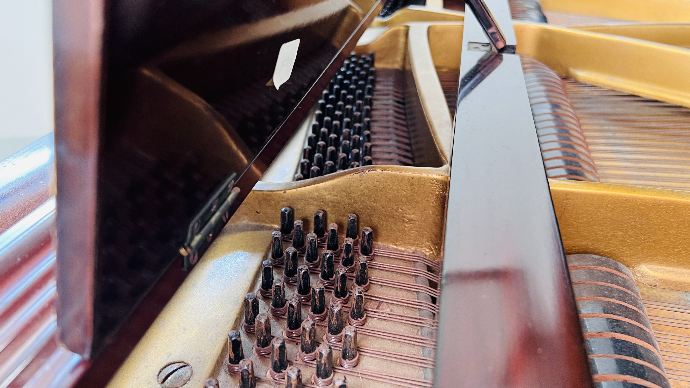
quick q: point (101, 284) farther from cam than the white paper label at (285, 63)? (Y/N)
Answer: N
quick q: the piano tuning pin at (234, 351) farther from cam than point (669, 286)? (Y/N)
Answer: N
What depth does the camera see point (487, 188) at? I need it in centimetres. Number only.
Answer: 39.2
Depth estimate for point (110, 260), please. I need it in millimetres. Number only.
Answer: 278
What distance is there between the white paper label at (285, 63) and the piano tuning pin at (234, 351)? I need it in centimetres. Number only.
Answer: 21.1
